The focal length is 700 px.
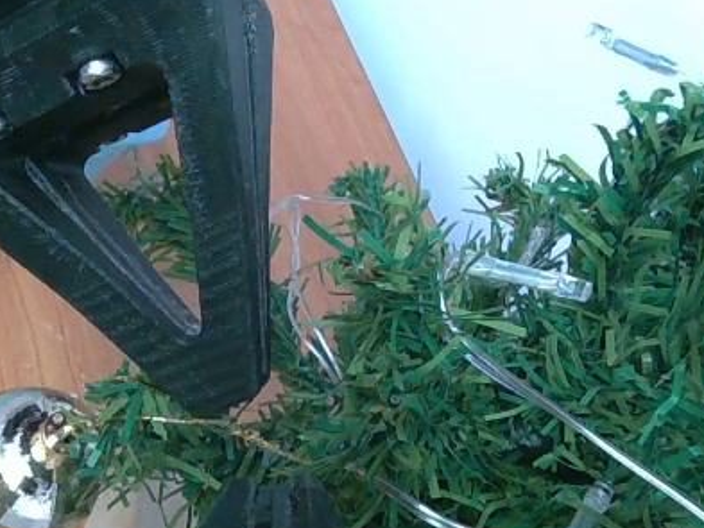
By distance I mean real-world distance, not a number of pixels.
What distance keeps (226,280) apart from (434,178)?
1.795ft

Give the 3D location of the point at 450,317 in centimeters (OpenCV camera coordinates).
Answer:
(1.8, 1.0, 13.6)

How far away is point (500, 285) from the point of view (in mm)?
144

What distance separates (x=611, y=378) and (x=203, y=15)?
104mm

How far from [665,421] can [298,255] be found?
351mm

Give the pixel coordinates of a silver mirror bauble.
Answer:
(17,460)

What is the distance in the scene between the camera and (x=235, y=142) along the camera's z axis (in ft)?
0.365

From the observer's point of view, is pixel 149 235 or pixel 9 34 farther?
pixel 149 235

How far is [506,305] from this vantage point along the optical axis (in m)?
0.147

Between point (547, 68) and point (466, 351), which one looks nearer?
point (466, 351)

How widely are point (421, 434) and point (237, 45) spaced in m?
0.082

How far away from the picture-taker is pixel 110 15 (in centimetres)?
10.1

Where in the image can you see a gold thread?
[257,441]

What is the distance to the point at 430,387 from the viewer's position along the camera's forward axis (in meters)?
0.139

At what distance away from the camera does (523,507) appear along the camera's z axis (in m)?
0.150

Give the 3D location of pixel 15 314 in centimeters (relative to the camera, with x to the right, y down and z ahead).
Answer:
(-16.4, 2.4, 32.5)

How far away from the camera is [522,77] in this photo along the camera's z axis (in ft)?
1.946

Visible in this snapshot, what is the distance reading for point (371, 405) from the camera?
0.449 feet

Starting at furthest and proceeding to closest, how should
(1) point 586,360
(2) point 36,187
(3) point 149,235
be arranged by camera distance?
(3) point 149,235, (1) point 586,360, (2) point 36,187
